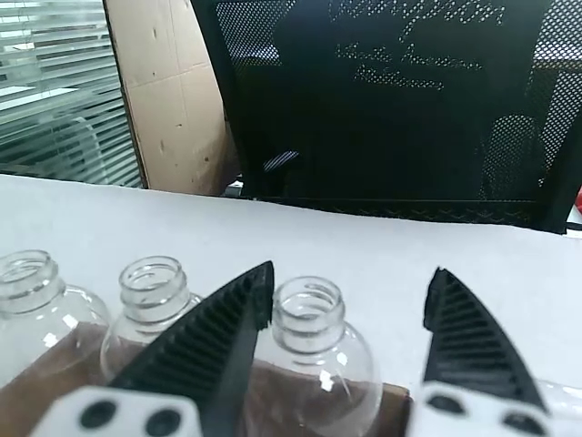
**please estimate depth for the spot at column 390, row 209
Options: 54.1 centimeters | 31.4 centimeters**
54.1 centimeters

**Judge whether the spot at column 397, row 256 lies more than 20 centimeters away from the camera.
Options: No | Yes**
Yes

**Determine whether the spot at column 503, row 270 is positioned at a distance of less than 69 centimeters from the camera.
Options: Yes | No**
Yes

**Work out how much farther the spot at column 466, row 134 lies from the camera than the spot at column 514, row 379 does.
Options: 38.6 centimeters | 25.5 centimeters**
38.6 centimeters

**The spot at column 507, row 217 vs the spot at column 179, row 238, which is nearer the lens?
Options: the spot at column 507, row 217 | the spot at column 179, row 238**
the spot at column 179, row 238

